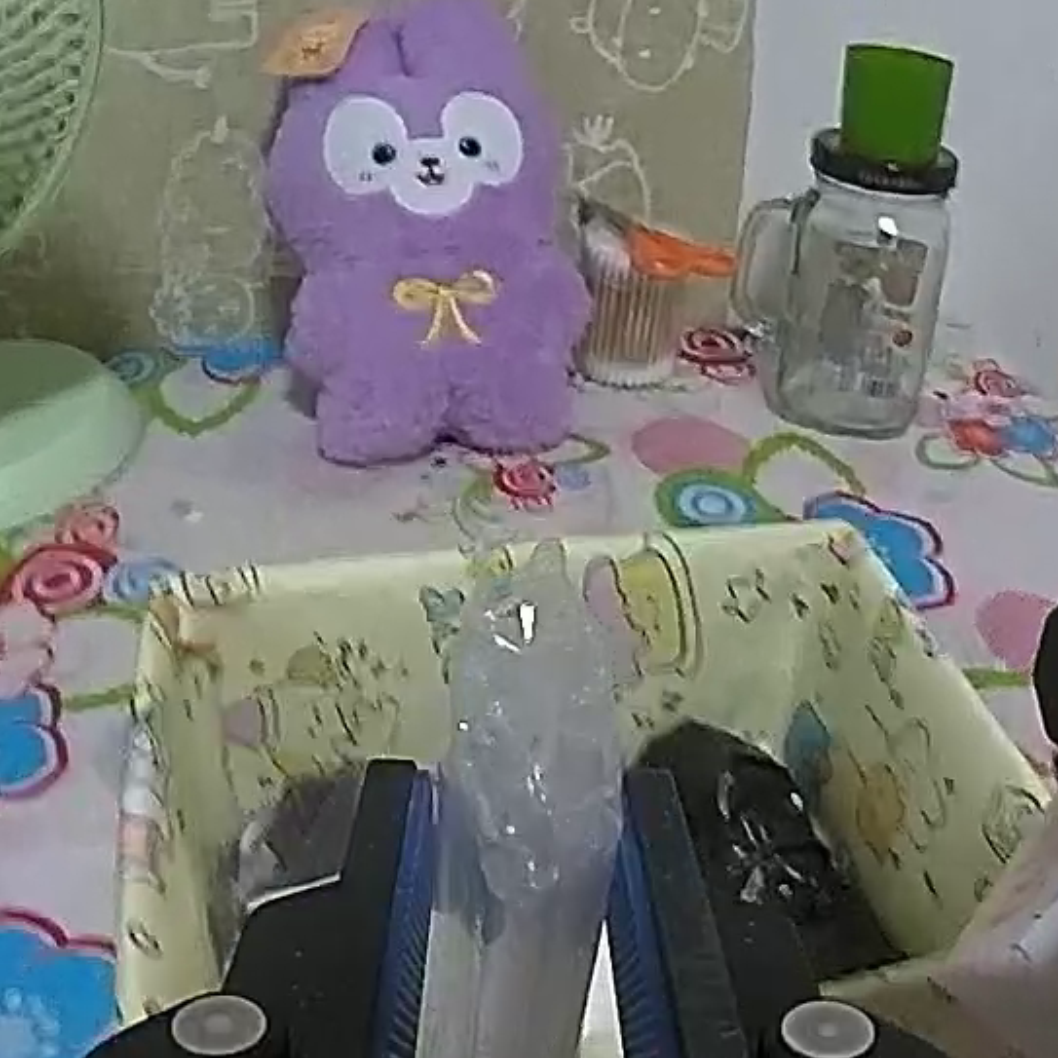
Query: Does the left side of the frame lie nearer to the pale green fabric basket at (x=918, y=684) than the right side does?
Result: No
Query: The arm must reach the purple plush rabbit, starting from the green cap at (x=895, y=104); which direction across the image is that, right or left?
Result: Left
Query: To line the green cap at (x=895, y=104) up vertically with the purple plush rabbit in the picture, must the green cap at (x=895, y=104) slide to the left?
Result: Yes
